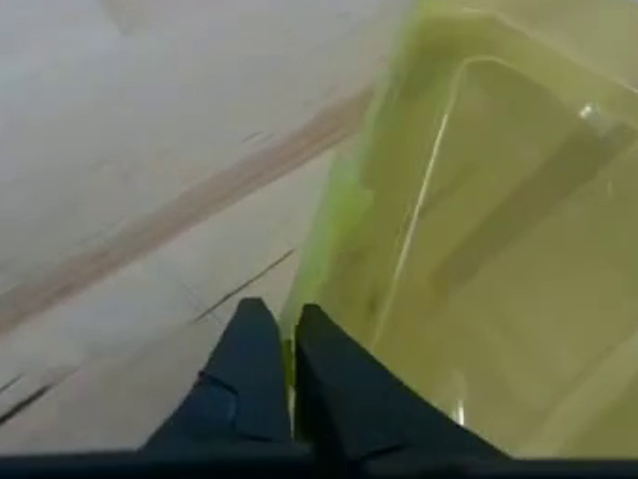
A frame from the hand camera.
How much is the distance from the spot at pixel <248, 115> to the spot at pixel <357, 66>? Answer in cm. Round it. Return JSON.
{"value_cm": 3}

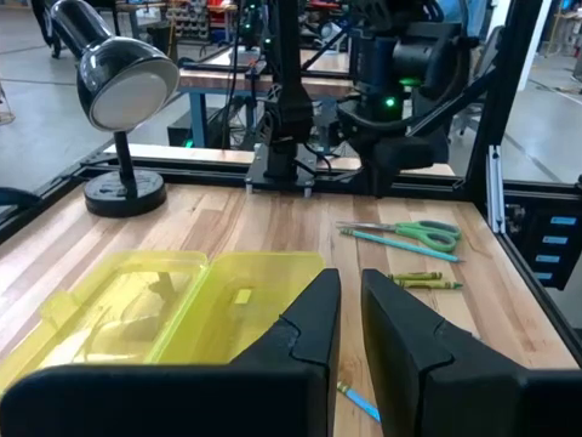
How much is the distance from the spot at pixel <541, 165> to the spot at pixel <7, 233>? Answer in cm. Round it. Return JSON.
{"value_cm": 334}

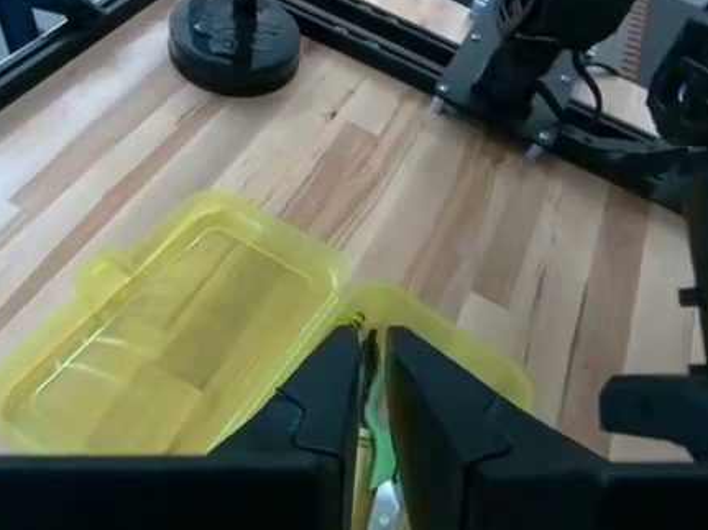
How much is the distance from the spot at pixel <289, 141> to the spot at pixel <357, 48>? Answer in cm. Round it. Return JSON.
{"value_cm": 15}

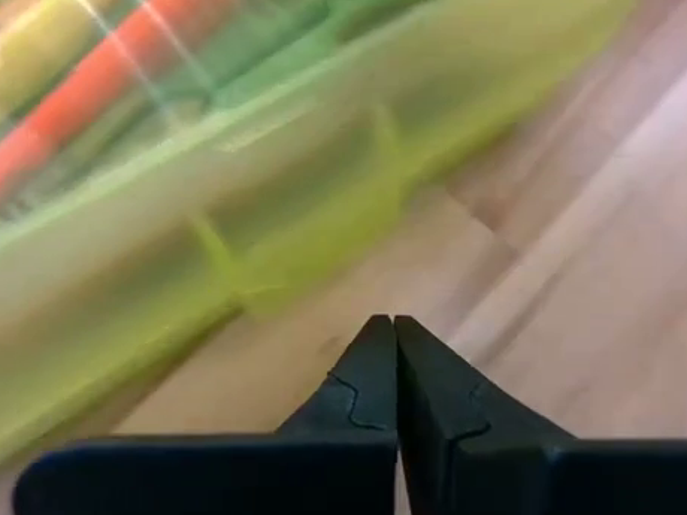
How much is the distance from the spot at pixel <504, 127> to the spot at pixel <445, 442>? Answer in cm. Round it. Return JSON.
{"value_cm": 12}

